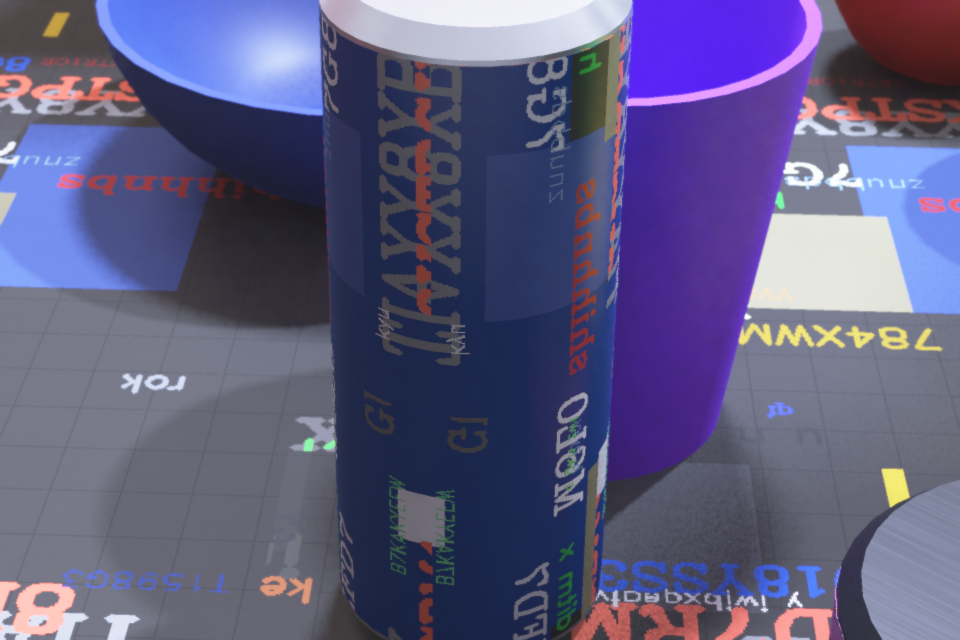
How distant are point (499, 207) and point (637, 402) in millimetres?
106

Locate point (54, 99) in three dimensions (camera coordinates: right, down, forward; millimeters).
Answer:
(-129, -67, 591)

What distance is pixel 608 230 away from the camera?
342 millimetres

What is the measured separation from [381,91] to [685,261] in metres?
0.101

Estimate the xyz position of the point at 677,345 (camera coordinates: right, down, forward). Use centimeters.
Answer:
(4.2, 0.5, 41.2)

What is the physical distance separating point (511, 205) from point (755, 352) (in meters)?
0.167

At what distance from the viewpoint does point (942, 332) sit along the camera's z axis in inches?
19.10

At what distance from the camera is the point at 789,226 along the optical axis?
530 mm

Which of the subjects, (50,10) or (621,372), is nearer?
(621,372)

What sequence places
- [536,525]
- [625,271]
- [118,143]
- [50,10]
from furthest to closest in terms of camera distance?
[50,10]
[118,143]
[625,271]
[536,525]

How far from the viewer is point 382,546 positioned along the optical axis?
369 mm

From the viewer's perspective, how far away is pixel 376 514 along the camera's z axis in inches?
14.41

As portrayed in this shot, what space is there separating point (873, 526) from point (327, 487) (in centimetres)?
12.4

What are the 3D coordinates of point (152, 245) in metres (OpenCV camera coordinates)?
(-0.087, -0.020, 0.518)

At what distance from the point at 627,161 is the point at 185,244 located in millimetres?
178

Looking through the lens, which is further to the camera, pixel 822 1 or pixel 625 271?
pixel 822 1

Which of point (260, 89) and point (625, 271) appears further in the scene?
point (260, 89)

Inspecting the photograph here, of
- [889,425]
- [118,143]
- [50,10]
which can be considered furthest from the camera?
[50,10]

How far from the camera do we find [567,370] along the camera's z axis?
34.8cm

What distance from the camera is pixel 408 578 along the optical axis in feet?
1.210

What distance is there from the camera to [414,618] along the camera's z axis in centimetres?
37.4

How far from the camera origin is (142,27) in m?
0.553

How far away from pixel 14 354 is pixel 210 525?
0.281ft
